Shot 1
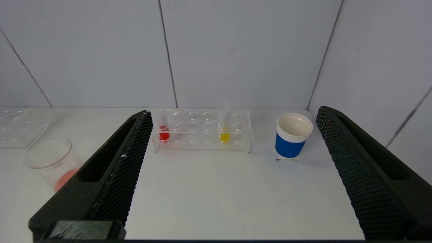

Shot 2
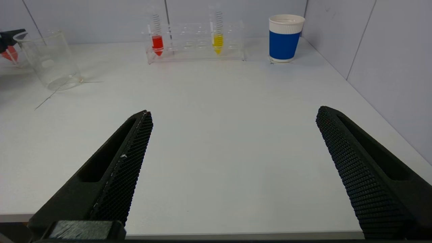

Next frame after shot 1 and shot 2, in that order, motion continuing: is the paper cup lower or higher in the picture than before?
higher
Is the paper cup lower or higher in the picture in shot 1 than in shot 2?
lower
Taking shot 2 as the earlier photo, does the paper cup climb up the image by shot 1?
no
